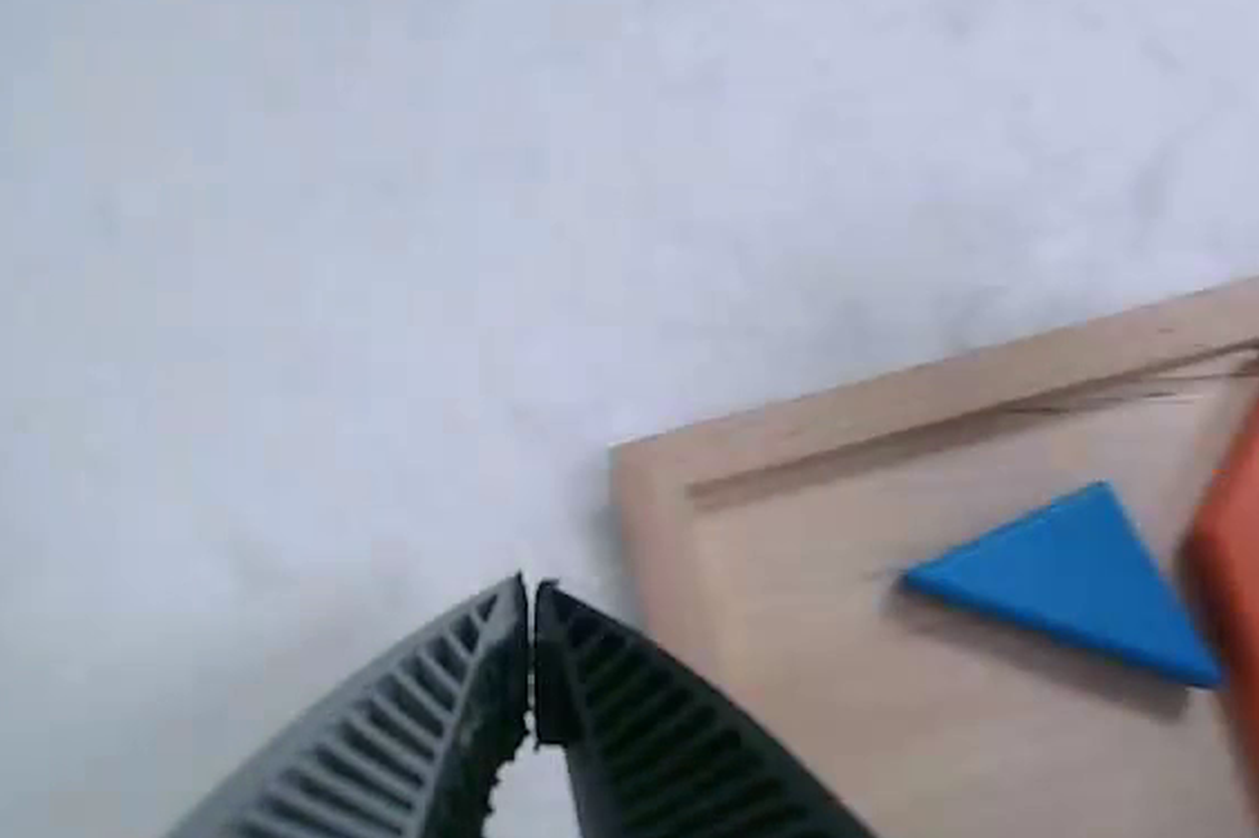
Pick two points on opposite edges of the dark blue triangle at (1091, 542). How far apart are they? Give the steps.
True size ≈ 2.5 cm
Edges: (1058, 637), (1111, 490)
Size in the image = √((1111 − 1058)² + (637 − 490)²) = 156 px
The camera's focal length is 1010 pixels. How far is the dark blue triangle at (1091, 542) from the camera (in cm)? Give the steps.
Depth = focal length × true size ÷ size in the image = 1010 × 2.5 ÷ 156 = 16.2 cm
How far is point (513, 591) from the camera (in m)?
0.120
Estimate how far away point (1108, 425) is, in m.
0.166
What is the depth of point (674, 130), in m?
0.186
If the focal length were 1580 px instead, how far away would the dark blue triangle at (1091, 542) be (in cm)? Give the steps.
Depth = focal length × true size ÷ size in the image = 1580 × 2.5 ÷ 156 = 25.3 cm
